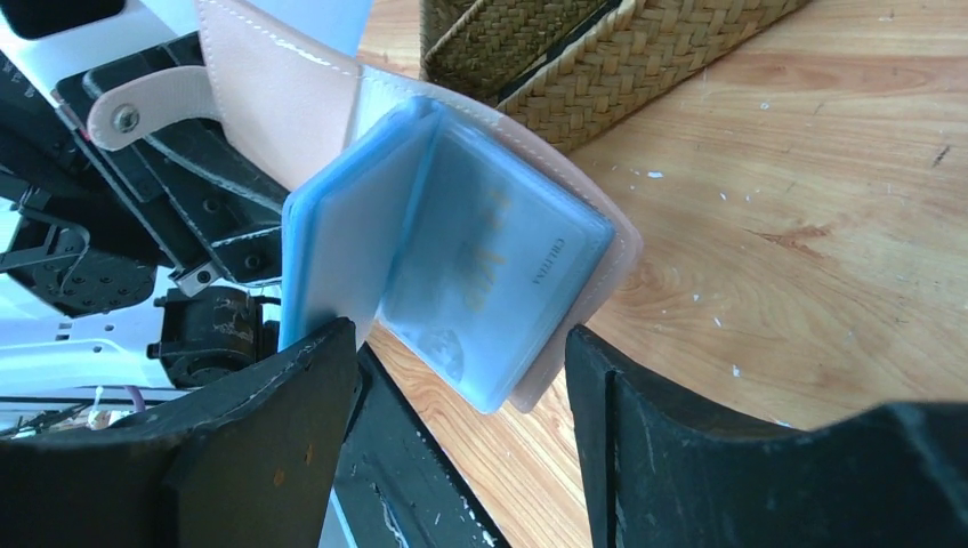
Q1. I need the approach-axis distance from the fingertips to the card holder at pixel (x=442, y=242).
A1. 2.4 cm

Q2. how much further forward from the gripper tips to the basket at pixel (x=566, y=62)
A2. 13.0 cm

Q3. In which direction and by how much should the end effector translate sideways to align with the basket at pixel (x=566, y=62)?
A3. right by 4.5 cm

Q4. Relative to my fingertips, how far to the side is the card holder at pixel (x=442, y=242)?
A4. left by 0.6 cm

